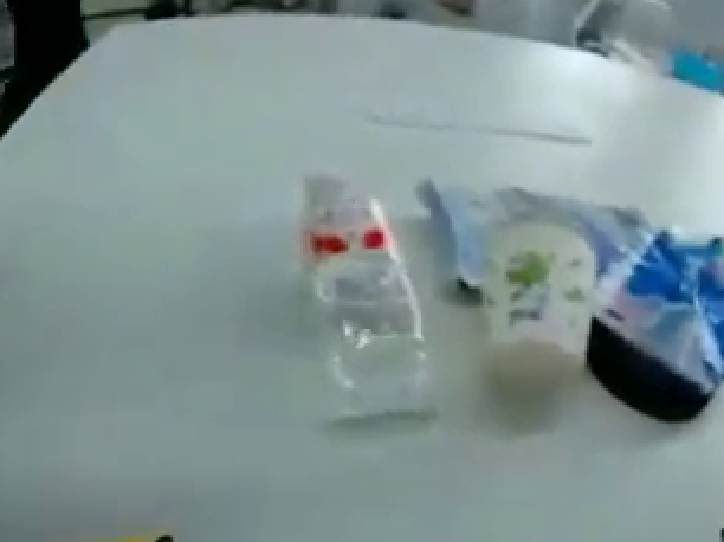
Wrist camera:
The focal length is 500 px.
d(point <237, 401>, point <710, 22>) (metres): 3.241
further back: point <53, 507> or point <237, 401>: point <237, 401>
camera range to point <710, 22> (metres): 2.176
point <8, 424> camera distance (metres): 0.217
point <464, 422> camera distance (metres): 0.250
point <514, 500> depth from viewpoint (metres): 0.216
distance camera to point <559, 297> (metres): 0.242
